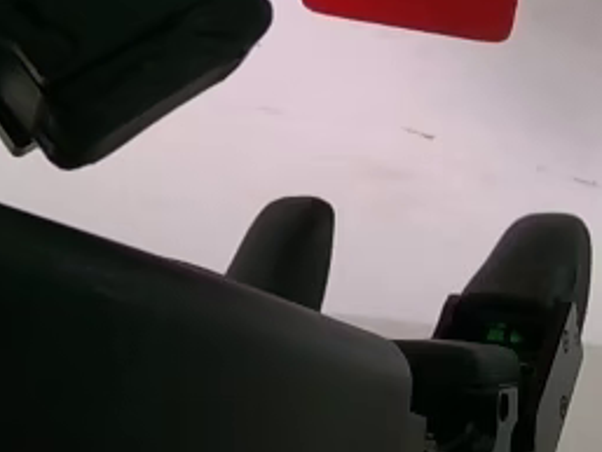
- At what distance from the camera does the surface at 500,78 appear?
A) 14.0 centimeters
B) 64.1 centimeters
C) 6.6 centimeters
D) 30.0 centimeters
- D
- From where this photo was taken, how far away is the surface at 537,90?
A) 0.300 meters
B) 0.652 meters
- A
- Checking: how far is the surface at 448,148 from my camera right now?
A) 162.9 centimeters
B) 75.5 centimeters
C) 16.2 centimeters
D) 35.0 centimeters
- D
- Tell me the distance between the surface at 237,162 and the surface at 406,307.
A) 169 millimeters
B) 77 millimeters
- A
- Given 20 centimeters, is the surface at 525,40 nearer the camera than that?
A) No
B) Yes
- A
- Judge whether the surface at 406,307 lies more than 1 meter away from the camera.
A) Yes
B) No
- B
